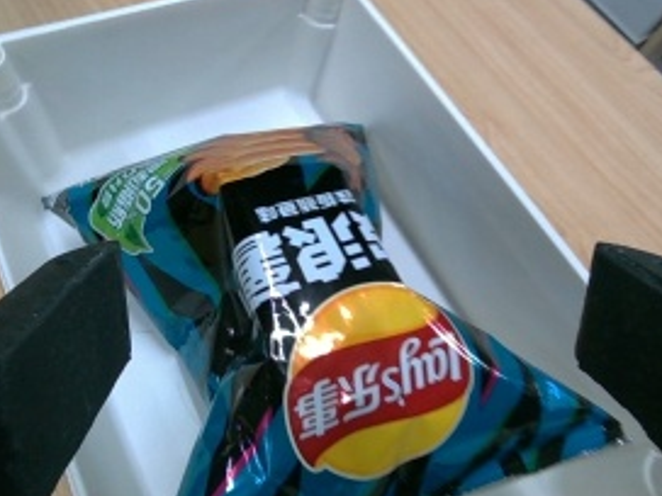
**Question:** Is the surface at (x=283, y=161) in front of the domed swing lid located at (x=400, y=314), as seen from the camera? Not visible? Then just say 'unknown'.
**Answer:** unknown

**Question:** Locate the crisp bag and estimate the distance from the camera (centimeters). Not visible? Then just say 'unknown'.
**Answer:** (x=315, y=327), 14.9 cm

**Question:** how far away is the white bin located at (x=156, y=54) from the surface at (x=599, y=334)
I need it in centimeters. Not visible? Then just say 'unknown'.
**Answer:** 23.7 cm.

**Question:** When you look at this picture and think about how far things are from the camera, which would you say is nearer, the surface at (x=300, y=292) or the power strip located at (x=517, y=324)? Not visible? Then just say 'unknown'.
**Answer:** unknown

**Question:** Is the surface at (x=422, y=261) further back in the scene than the surface at (x=13, y=487)?
**Answer:** Yes.

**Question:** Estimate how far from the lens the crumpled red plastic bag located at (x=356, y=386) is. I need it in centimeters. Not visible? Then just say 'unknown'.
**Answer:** unknown

